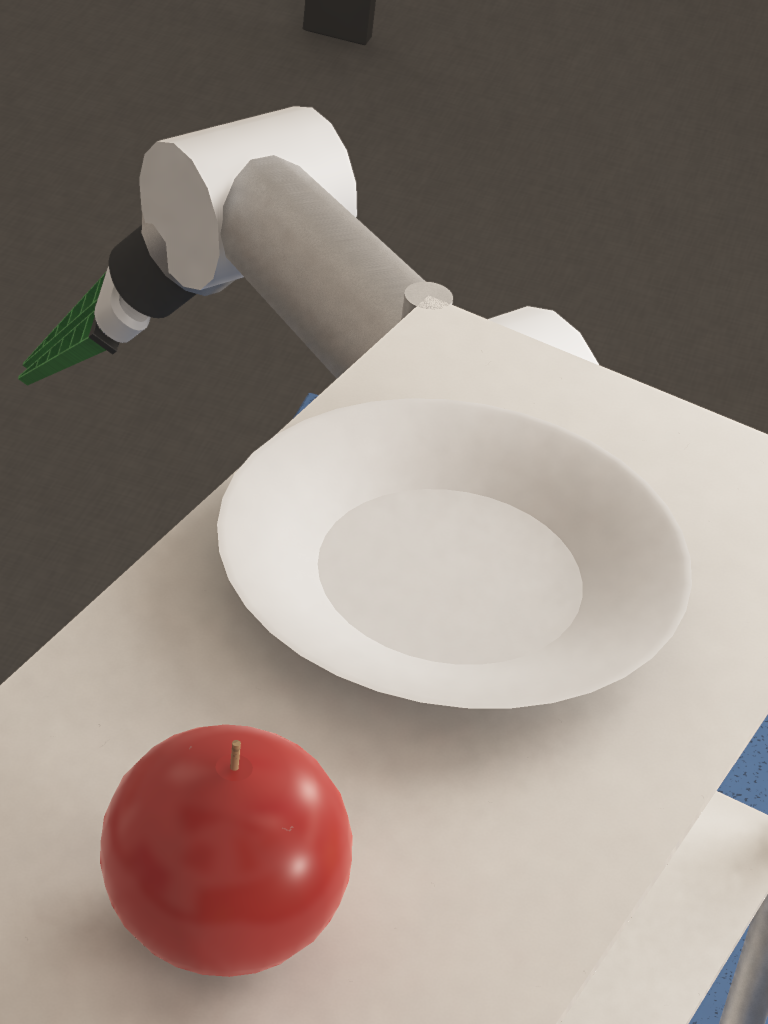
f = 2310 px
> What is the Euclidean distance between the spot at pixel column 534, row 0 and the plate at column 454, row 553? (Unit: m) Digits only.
3.72
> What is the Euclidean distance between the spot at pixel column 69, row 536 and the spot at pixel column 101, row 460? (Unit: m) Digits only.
0.17
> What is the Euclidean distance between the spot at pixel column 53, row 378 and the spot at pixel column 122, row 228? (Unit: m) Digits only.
0.42
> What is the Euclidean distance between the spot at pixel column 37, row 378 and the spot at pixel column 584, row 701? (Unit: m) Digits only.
1.02
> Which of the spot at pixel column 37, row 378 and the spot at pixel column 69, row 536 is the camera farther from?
spot at pixel column 69, row 536
